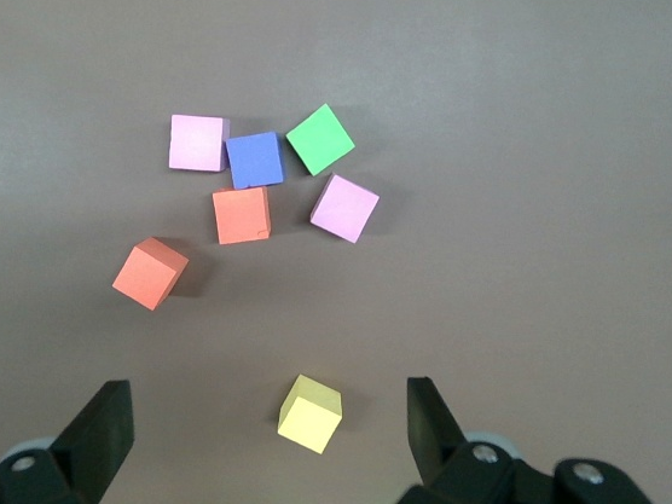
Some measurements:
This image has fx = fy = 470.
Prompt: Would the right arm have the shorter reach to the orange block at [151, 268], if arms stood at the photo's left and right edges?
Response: No.

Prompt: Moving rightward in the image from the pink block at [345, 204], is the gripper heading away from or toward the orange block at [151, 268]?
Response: Away from.

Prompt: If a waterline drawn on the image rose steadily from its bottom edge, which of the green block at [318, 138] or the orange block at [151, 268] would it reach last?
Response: The green block.

